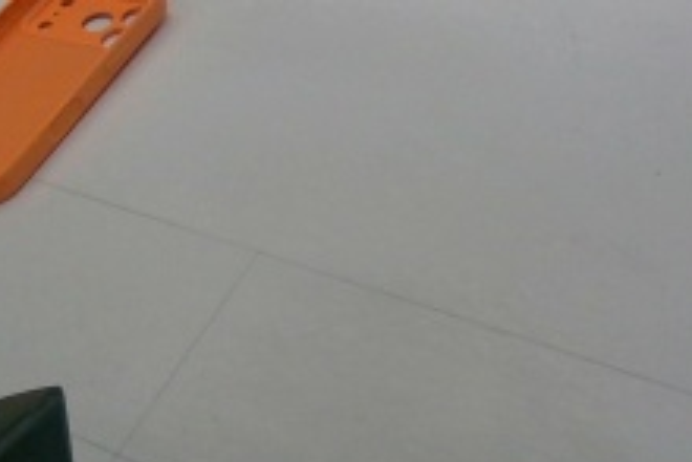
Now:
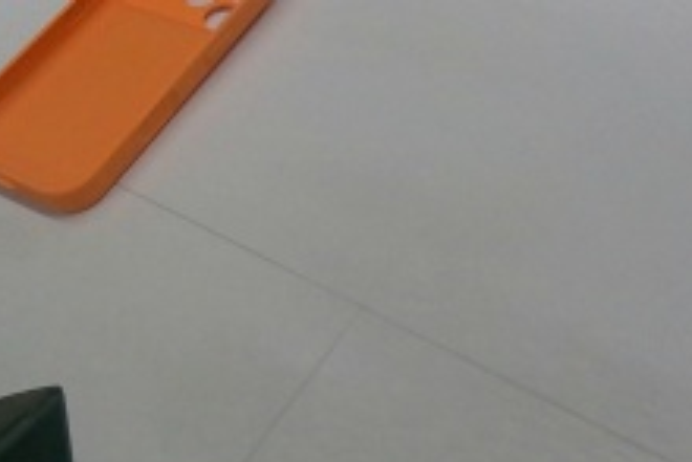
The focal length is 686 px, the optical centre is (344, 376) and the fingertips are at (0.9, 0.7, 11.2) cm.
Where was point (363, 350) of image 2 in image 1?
[262, 285]
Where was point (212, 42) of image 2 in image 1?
[107, 57]
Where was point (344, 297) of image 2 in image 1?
[242, 246]
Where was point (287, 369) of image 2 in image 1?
[197, 308]
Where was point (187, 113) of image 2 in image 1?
[92, 115]
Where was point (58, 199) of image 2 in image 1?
out of view
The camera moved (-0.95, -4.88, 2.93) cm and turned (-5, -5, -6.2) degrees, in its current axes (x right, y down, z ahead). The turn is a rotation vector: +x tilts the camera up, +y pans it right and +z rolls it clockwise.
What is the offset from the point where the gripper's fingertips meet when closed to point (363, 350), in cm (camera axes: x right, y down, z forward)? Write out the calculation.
Match in image 1: (262, 285)
Lens distortion: small
Corrected for the turn = (262, 285) rotated by (5, 5, 6.2) degrees = (335, 219)
Shift in y = 219 − 350 = -131 px
Pixels from centre = 219 − 376 = -157 px
Depth = (focal length × move down − pixels from centre × move ahead) / shift = (686 × (-4.88) − (-157) × 2.93) / (-131) = (-3347.68 − (-460.01)) / (-131) = -2887.67 / (-131) = 22.0 cm
Right of the camera = (x − centre x) × depth / focal length = (363 − 344) × 22.0 / 686 = 0.6 cm
Down from the camera = (y − centre y) × depth / focal length = (350 − 376) × 22.0 / 686 = -0.8 cm
Offset = (right, down, depth) − fingertips = (0.6, -0.8, 22.0) − (0.9, 0.7, 11.2) = (-0.3, -1.5, 10.8) cm
Would the fingertips close on that exact spot? no
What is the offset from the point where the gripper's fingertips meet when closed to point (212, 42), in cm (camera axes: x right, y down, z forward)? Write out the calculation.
Match in image 1: (107, 57)
Lens distortion: small
Corrected for the turn = (107, 57) rotated by (5, 5, 6.2) degrees = (202, -32)
Shift in y = -32 − 42 = -74 px
Pixels from centre = -32 − 376 = -408 px
Depth = (focal length × move down − pixels from centre × move ahead) / shift = (686 × (-4.88) − (-408) × 2.93) / (-74) = (-3347.68 − (-1195.44)) / (-74) = -2152.24 / (-74) = 29.1 cm
Right of the camera ≈ -5.7 cm
Down from the camera ≈ -14.3 cm
Offset = (right, down, depth) − fingertips = (-5.7, -14.3, 29.1) − (0.9, 0.7, 11.2) = (-6.6, -15.0, 17.9) cm
Would the fingertips close on that exact spot? no
